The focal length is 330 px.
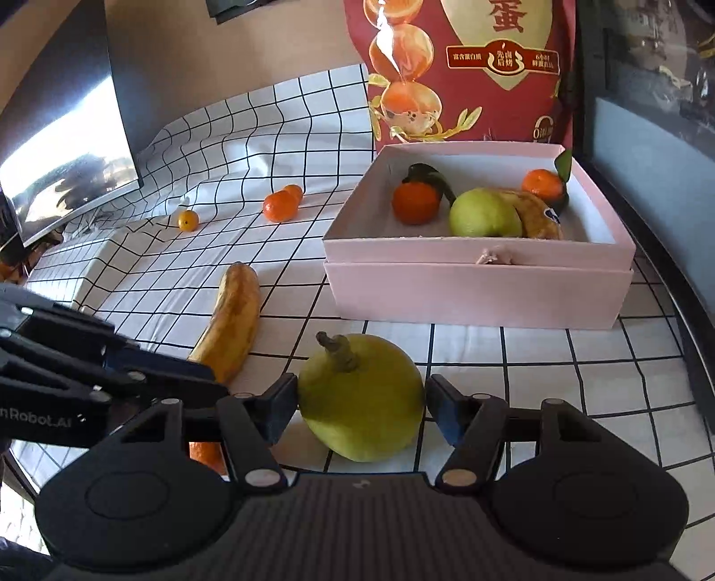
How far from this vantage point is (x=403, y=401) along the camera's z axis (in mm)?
123

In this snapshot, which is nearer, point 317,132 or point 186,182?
point 317,132

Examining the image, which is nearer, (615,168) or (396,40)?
(615,168)

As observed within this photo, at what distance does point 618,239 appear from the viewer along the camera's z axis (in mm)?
164

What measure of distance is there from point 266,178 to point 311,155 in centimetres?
7.1

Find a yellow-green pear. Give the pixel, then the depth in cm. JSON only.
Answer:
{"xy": [362, 397], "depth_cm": 11.9}

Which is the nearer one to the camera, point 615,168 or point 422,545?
point 422,545

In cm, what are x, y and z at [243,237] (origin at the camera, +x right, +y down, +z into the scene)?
(-14.4, -7.7, 38.5)

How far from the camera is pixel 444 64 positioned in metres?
0.271

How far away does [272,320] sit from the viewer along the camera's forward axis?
10.17 inches

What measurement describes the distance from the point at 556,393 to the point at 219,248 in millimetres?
375

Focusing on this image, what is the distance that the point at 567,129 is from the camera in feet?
0.903

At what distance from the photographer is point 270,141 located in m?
0.438

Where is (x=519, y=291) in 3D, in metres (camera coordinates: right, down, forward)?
(0.094, -0.005, 0.184)

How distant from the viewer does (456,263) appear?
0.183 meters

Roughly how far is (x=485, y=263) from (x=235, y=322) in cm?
16.7

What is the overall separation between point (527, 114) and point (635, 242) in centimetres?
16.7

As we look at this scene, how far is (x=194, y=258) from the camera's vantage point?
1.237 ft
